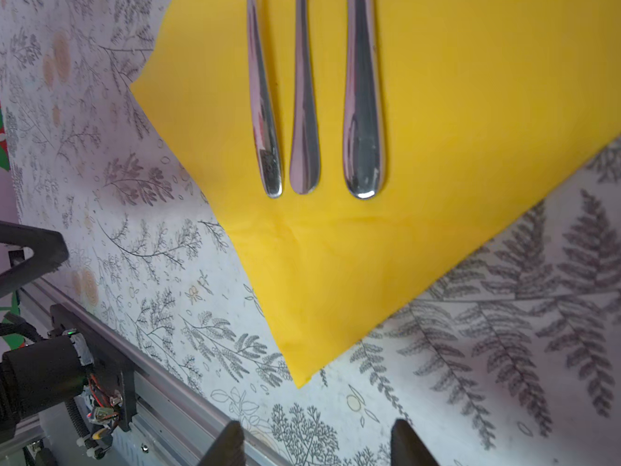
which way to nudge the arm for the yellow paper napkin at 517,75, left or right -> Right.
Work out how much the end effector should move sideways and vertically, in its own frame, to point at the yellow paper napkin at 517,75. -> Move the gripper 2.3 in right and 3.6 in up.
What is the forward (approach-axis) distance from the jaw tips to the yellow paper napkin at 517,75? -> 1.6 in more.
